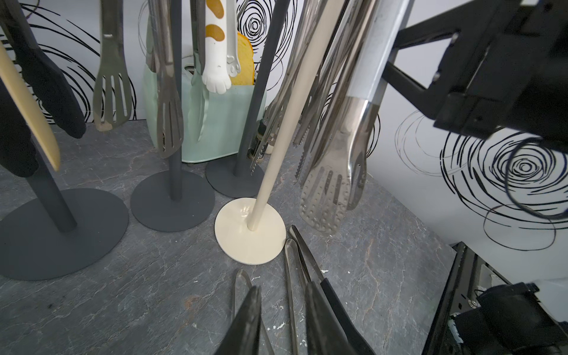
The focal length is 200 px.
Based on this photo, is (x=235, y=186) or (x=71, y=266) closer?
(x=71, y=266)

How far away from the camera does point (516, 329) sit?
0.290 m

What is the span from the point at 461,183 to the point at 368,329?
0.491 metres

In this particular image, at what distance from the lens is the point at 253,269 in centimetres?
33.6

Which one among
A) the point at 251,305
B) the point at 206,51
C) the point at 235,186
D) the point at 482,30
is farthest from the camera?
the point at 235,186

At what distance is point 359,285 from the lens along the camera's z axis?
38.5 cm

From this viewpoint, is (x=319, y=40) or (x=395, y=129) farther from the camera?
(x=395, y=129)

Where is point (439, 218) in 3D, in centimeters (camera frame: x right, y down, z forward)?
(49.6, 11.4, 62.5)

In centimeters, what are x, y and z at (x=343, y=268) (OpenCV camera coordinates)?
(12.3, 16.6, 39.8)

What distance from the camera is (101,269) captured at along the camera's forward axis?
26.8 centimetres

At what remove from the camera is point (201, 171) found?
0.445 m

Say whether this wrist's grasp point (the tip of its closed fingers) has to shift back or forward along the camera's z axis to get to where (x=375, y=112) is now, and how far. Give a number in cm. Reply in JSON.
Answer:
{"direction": "forward", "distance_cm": 5.9}

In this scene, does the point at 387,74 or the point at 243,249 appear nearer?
the point at 387,74

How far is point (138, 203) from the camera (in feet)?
1.130

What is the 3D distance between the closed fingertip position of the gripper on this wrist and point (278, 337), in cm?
24.8

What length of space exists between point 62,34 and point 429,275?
88.4cm

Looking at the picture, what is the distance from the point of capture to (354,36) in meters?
0.162

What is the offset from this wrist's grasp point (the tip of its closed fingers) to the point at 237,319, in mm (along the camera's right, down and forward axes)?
(-16, -4, -25)

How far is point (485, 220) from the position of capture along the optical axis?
1.801ft

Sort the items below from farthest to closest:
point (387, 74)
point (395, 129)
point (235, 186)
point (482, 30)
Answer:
point (395, 129)
point (235, 186)
point (387, 74)
point (482, 30)

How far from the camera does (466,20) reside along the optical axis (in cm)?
11.9

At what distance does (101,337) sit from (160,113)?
24.9cm

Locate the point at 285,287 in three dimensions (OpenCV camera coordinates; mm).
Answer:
(5, 170, 335)

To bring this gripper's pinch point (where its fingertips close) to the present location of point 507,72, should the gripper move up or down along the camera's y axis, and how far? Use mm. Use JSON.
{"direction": "up", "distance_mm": 102}

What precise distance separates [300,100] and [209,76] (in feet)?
0.319

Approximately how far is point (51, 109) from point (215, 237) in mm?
251

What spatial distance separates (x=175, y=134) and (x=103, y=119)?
69mm
